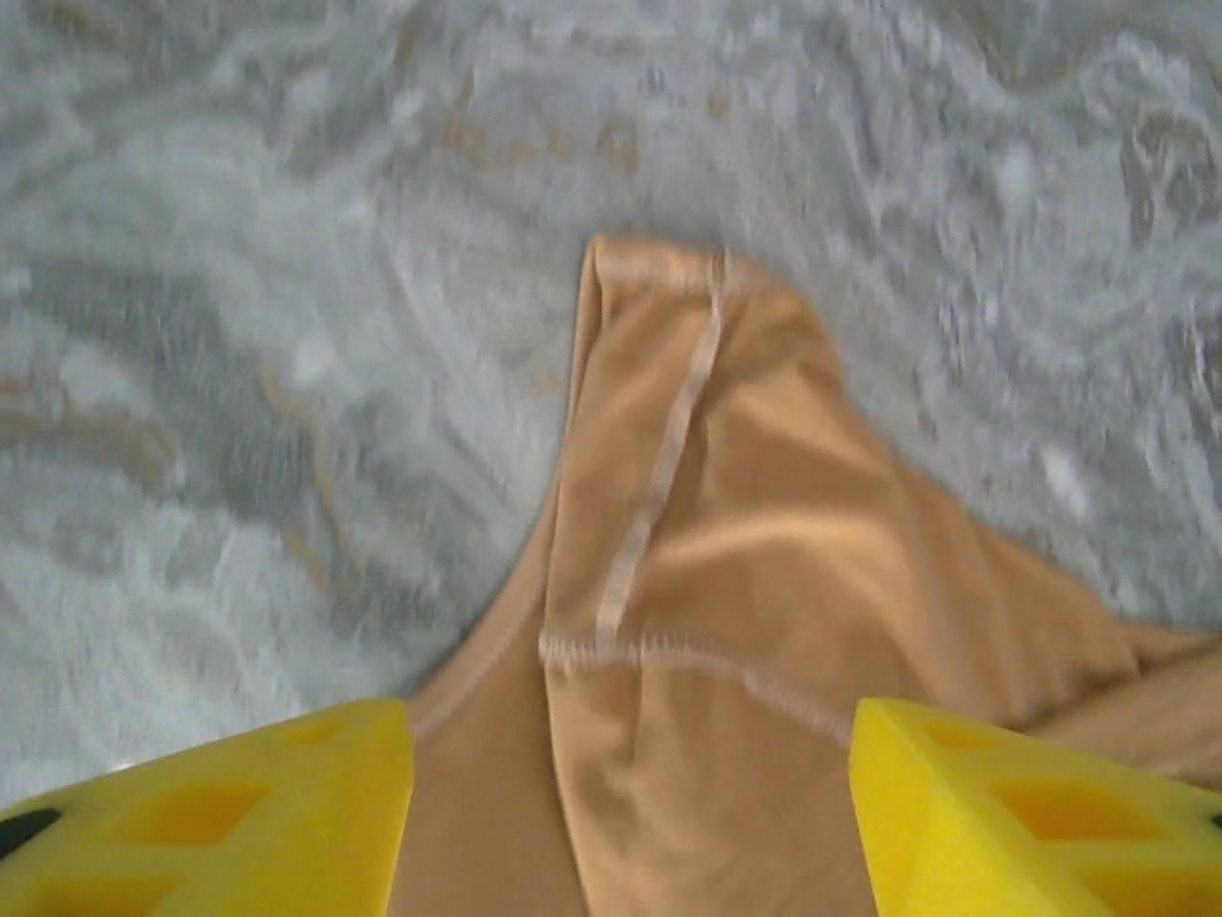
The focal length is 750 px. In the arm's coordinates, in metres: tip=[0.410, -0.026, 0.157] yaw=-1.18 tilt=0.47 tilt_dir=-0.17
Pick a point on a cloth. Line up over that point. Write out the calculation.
Cloth: pixel (739, 572)
Where the gripper would land: (511, 554)
Gap right in the picture ~ 0.067 m
Gap up in the picture ~ -0.006 m
Picture right, in the arm's axes = (cos(yaw), sin(yaw)) = (cos(-1.18), sin(-1.18)) = (0.381, -0.925)
Picture up, in the arm's axes = (-sin(yaw), cos(yaw)) = (0.925, 0.381)
Move = gap right * picture right + gap up * picture up = 0.067 * (0.381, -0.925) + (-0.006) * (0.925, 0.381) = (0.020, -0.064) m
Target = tip + move = (0.410, -0.026) + (0.020, -0.064) = (0.430, -0.090) m
Distance to move = sqrt(0.020**2 + (-0.064)**2) = 0.067 m
Already lined up (within 0.02 m)? 0.067 >= 0.02, so no
